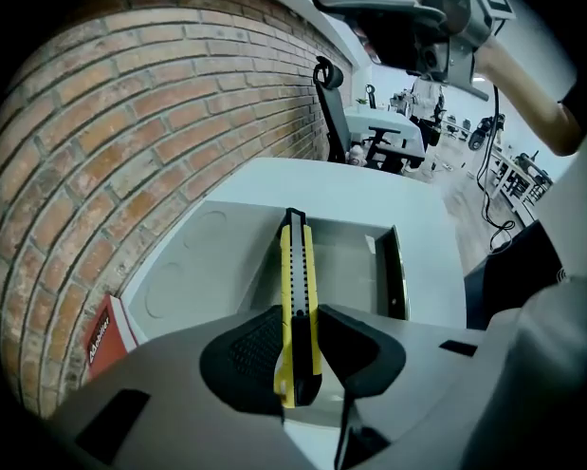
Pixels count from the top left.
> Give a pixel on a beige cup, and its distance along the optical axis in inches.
This photo doesn't show any beige cup.
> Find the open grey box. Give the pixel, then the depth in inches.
x=357, y=265, 7 in
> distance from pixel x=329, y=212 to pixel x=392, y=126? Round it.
53 in
